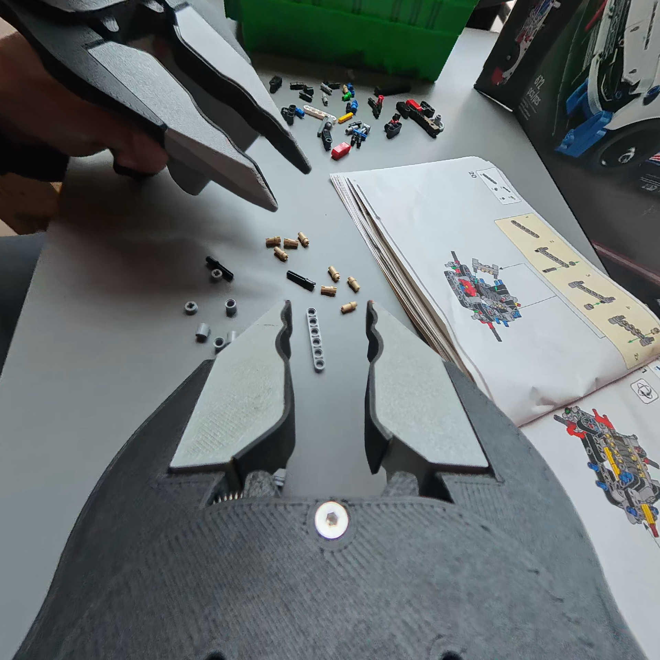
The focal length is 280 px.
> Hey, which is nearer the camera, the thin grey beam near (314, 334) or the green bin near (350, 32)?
Closer: the thin grey beam
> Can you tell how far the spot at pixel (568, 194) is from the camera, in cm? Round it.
Maybe 32cm.
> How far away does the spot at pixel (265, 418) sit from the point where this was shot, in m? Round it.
Depth: 0.07m.
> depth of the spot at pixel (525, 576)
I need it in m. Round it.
The spot at pixel (525, 576) sits about 0.04m away.
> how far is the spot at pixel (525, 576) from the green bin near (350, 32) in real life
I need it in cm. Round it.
Best guess: 50cm.
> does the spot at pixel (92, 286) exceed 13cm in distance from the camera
yep
